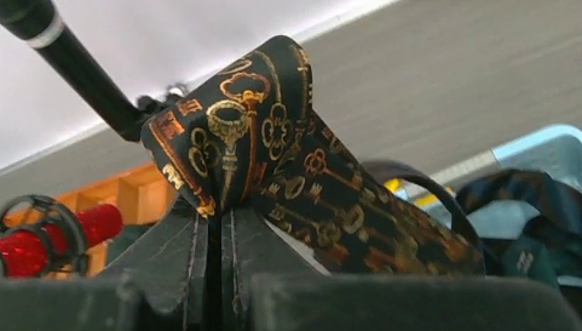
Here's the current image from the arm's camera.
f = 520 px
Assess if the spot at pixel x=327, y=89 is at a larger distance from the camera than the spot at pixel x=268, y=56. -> yes
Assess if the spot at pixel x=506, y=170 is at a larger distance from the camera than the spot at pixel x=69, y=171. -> no
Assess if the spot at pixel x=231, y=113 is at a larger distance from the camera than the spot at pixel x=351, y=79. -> no
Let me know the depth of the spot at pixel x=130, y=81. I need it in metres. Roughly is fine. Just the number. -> 0.80
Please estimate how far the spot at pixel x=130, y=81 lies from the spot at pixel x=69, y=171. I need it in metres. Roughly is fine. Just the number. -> 0.20
